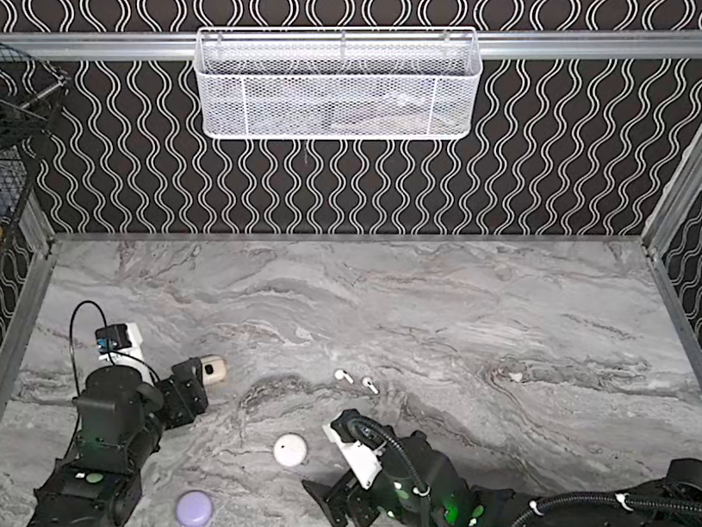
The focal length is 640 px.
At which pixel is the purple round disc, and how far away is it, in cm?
(194, 509), 88.9 cm
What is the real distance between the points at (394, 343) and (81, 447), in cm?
56.6
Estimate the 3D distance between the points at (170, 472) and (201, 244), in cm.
45.7
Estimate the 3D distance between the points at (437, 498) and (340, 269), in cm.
59.7
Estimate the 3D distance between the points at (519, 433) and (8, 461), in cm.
76.6
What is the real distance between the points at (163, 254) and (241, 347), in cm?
27.1
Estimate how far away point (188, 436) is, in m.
0.972
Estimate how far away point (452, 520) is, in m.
0.675
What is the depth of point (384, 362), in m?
1.057
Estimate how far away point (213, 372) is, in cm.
101.7
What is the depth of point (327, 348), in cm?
107.1
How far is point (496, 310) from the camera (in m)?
1.122
